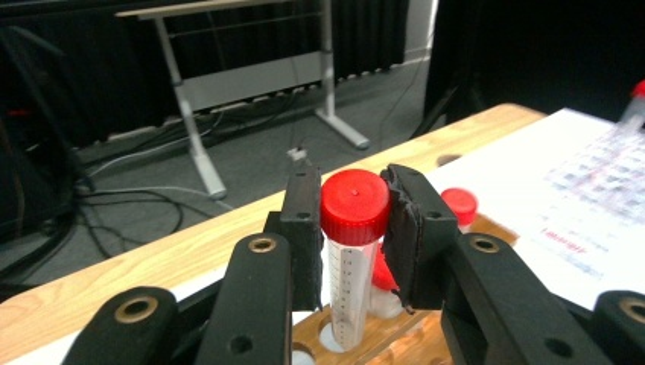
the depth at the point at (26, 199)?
3.6 ft
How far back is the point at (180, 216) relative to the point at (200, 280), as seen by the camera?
3.3 ft
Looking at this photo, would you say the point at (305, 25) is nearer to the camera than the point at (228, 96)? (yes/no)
no
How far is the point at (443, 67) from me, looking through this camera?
4.6 ft
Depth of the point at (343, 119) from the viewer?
6.3 ft
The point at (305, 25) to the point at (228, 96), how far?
2.3 ft
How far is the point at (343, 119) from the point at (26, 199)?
4.8 ft
